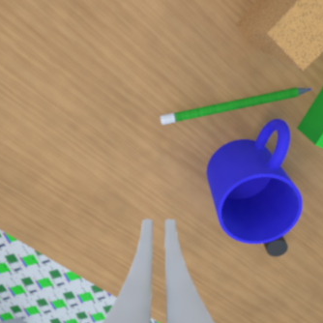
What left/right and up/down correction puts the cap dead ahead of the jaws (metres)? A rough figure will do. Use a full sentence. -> The sideways and vertical offset from the gripper's axis to the cap is 0.13 metres right and 0.15 metres down.
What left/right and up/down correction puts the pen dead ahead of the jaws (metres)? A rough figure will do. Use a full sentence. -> The sideways and vertical offset from the gripper's axis to the pen is 0.07 metres right and 0.01 metres up.
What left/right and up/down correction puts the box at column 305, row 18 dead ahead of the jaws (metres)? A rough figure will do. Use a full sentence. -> The sideways and vertical offset from the gripper's axis to the box at column 305, row 18 is 0.09 metres right and 0.09 metres up.
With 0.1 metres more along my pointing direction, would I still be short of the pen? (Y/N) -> Y
